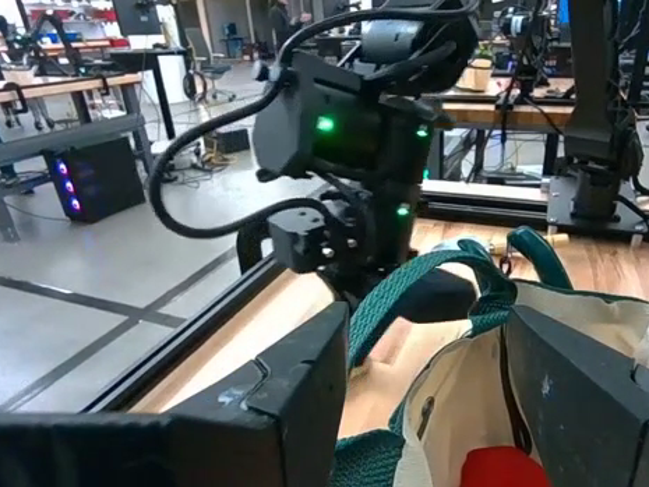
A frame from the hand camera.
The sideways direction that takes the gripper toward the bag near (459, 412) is right.
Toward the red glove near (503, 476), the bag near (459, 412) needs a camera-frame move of 0.9 inches to the right, 1.3 inches down and 0.3 inches back.
